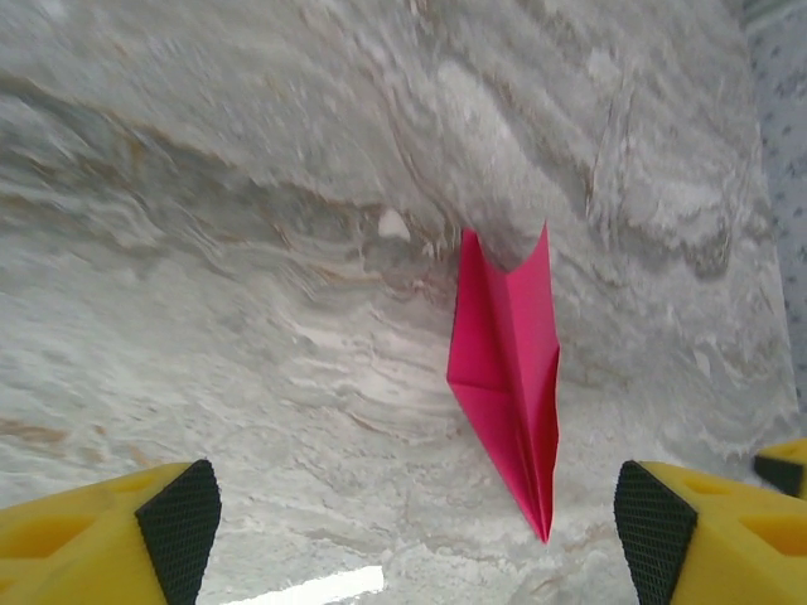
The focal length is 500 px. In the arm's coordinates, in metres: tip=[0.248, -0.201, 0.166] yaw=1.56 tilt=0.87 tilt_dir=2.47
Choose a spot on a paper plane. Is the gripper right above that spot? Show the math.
Paper plane: at (510, 378)
Spot straight below the gripper: (211, 439)
Error right in the image ~ 0.172 m
Error up in the image ~ 0.031 m
Image right, in the arm's axes = (cos(yaw), sin(yaw)) = (cos(1.56), sin(1.56)) = (0.011, 1.000)
Image up, in the arm's axes = (-sin(yaw), cos(yaw)) = (-1.000, 0.011)
Move = error right * image right + error up * image up = 0.172 * (0.011, 1.000) + 0.031 * (-1.000, 0.011) = (-0.029, 0.172) m
New position = tip + move = (0.248, -0.201) + (-0.029, 0.172) = (0.219, -0.029) m
Distance to move = sqrt((-0.029)**2 + 0.172**2) = 0.174 m
Lined up (within 0.02 m)? 0.174 >= 0.02, so no
